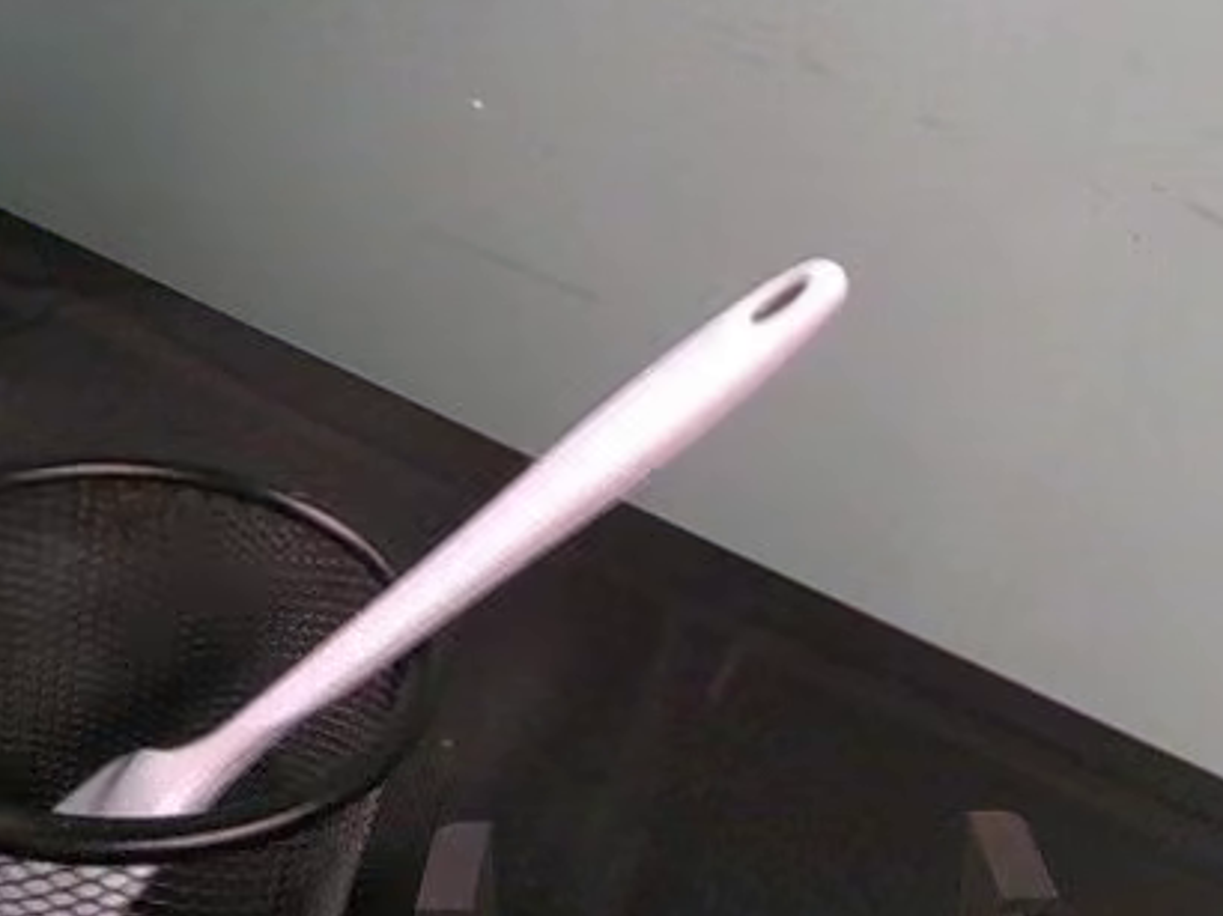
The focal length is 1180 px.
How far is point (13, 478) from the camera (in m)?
0.19
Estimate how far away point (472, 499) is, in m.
0.41
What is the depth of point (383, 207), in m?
0.78
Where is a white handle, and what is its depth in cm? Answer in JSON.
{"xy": [732, 353], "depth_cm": 17.9}
